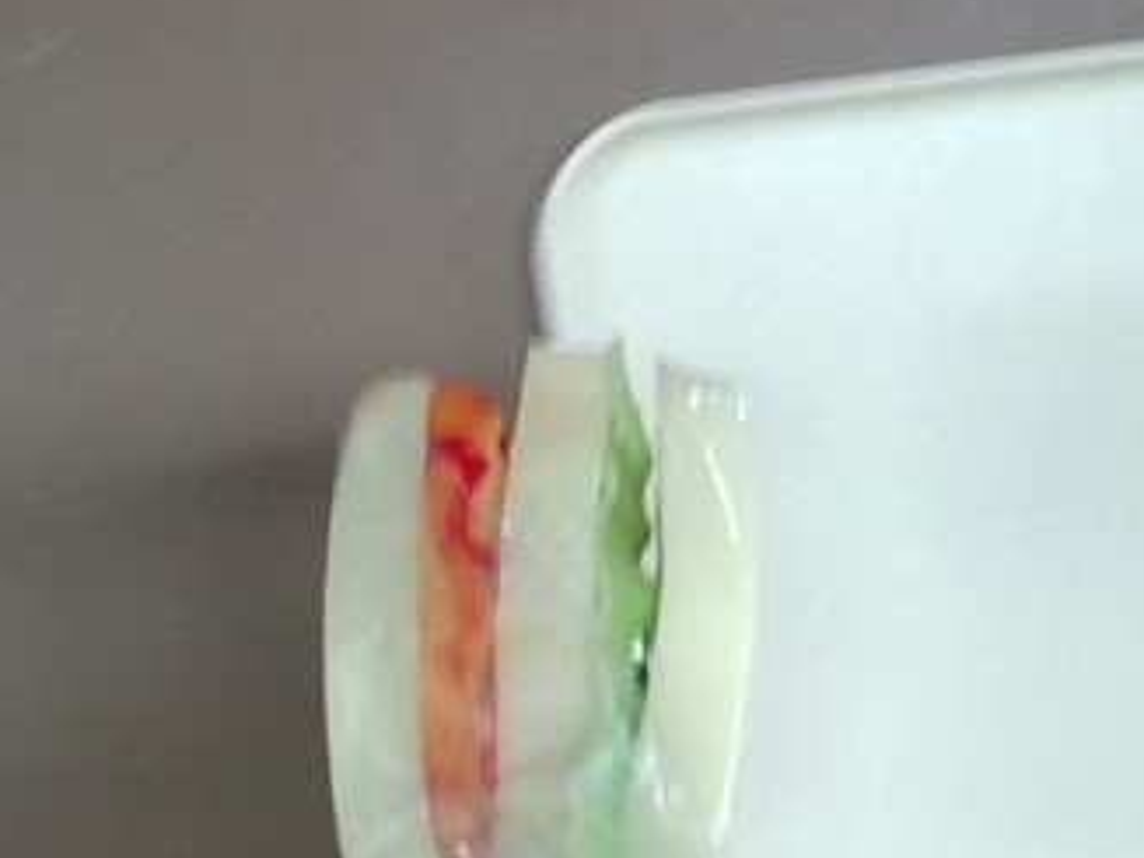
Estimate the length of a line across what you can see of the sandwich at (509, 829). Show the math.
Physical span ≈ 4.1 cm
Opposite edges: (337, 829), (715, 829)
Span in the image = 715 - 337 = 378 px
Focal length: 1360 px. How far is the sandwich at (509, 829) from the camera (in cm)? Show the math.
Distance from the camera = focal length × physical span / span in the image = 1360 × 4.1 / 378 = 14.8 cm
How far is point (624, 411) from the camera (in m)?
0.183
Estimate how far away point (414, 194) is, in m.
0.348
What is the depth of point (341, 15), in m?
0.339
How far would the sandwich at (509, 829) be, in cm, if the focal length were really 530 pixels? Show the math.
Distance from the camera = focal length × physical span / span in the image = 530 × 4.1 / 378 = 5.7 cm
